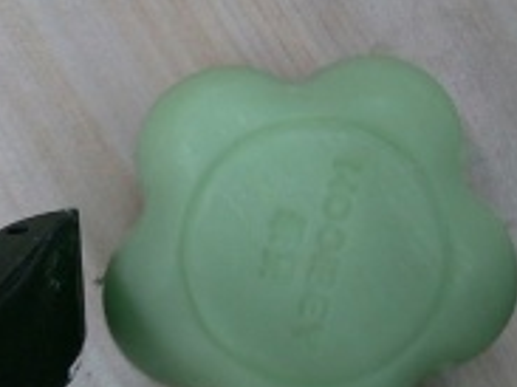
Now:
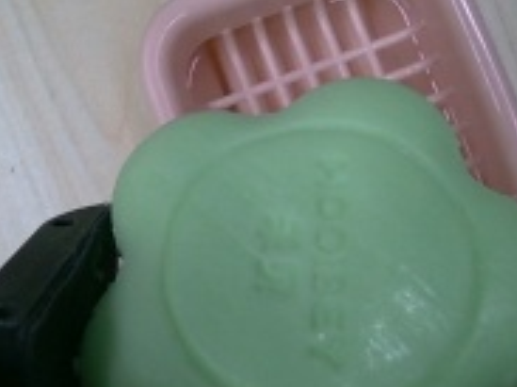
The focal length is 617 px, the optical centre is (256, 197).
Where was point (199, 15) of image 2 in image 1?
out of view
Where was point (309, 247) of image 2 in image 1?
moved
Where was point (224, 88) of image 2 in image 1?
out of view
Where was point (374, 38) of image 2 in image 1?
out of view
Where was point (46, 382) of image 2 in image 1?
on the gripper
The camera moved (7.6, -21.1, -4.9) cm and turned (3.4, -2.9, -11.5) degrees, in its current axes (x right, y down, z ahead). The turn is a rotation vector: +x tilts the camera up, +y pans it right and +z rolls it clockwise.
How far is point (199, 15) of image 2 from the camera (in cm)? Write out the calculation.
Match in image 1: out of view, so can't triangulate
Depth ≈ 15.3 cm
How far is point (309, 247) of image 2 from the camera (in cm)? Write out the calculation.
Match in image 1: it moved, so can't triangulate
Depth ≈ 7.0 cm
